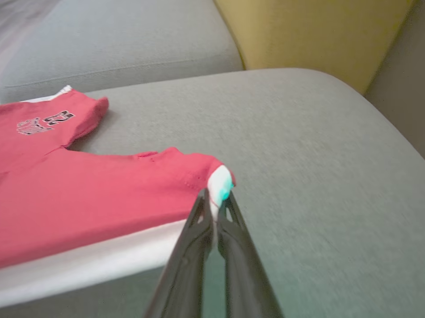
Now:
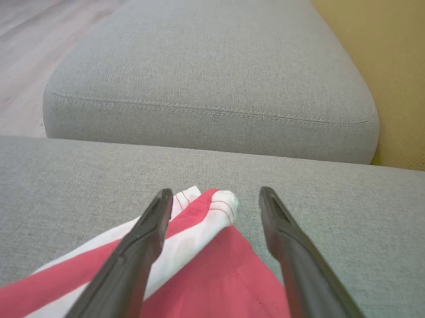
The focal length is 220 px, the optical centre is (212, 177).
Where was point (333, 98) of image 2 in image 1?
[194, 44]
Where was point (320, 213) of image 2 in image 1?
[154, 92]
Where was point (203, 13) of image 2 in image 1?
[103, 9]
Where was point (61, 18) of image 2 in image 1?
out of view
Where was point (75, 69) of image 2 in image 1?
[16, 67]
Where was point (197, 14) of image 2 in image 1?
[99, 10]
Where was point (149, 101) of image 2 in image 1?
[70, 74]
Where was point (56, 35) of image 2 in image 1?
out of view
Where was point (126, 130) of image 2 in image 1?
hidden
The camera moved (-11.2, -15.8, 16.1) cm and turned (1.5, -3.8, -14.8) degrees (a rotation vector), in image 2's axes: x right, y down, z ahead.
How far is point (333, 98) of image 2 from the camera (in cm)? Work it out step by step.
Match in image 1: (194, 44)
Lens distortion: small
With the camera's turn undone = (194, 44) rotated by (-1.5, 3.8, 14.8) degrees = (242, 53)
Shift in x = 242 − 333 = -91 px
Pixels from centre = 242 − 212 = 30 px
Depth = (focal length × move right − pixels from centre × move ahead) / shift = (220 × (-11.2) − 30 × 16.1) / (-91) = (-2464 − 483) / (-91) = -2947 / (-91) = 32.4 cm
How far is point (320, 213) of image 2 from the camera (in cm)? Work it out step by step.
Match in image 1: (154, 92)
Lens distortion: small
With the camera's turn undone = (154, 92) rotated by (-1.5, 3.8, 14.8) degrees = (192, 90)
Shift in x = 192 − 320 = -128 px
Pixels from centre = 192 − 212 = -20 px
Depth = (focal length × move right − pixels from centre × move ahead) / shift = (220 × (-11.2) − (-20) × 16.1) / (-128) = (-2464 − (-322)) / (-128) = -2142 / (-128) = 16.7 cm
